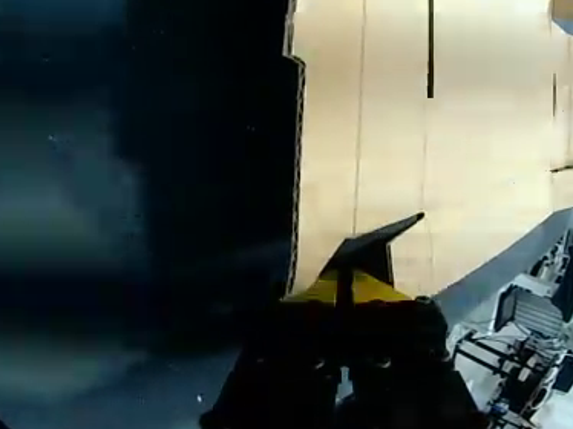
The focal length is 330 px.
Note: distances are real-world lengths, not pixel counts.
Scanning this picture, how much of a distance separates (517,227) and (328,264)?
0.155 meters

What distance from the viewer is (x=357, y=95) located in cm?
9.0

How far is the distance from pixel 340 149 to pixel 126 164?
0.195 ft

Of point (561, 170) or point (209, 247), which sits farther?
point (561, 170)

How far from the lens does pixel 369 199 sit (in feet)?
0.337

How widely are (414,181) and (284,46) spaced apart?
69 millimetres

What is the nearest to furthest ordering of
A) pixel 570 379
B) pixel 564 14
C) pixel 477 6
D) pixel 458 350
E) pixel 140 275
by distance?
pixel 140 275, pixel 477 6, pixel 564 14, pixel 458 350, pixel 570 379

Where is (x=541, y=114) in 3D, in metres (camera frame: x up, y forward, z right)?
(0.066, 0.174, 0.185)

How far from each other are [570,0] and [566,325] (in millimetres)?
1898

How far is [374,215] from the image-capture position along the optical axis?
10.6cm

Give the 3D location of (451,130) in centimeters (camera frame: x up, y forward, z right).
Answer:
(3.3, 11.9, 6.8)

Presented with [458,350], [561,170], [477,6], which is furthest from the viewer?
[458,350]

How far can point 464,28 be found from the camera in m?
0.108

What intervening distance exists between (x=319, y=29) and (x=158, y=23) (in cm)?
4.3

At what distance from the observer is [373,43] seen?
3.44 inches

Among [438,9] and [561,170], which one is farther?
[561,170]

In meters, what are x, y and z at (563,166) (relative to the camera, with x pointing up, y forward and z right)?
(0.034, 0.224, 0.261)

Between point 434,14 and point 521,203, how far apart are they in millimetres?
147

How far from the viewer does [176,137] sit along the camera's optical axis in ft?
0.240

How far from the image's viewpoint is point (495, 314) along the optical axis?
1.468 meters

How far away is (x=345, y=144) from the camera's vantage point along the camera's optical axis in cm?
9.3

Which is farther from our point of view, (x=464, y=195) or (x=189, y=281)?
(x=464, y=195)

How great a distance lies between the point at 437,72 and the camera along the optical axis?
10.6 cm
